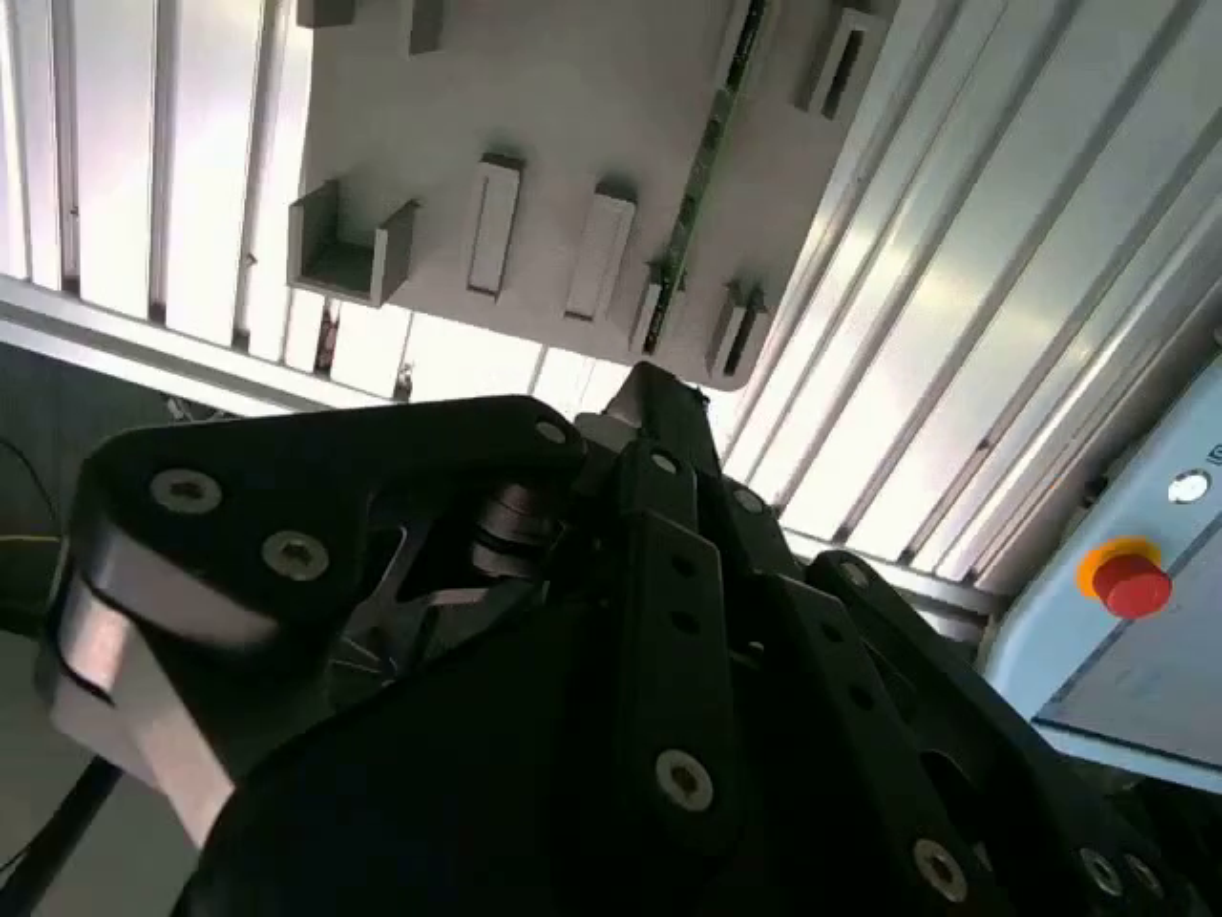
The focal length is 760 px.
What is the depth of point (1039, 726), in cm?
41.9
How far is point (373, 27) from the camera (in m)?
0.280
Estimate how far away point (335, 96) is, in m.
0.294
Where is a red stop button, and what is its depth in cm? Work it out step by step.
Pixel: (1131, 583)
Opposite edges: (1106, 561), (1155, 611)
Size in the image = sqrt((1155 - 1106)^2 + (611 - 561)^2) = 70 px
Real size ≈ 3.0 cm
Distance = focal length * real size / size in the image = 760 * 3.0 / 70 = 32.6 cm
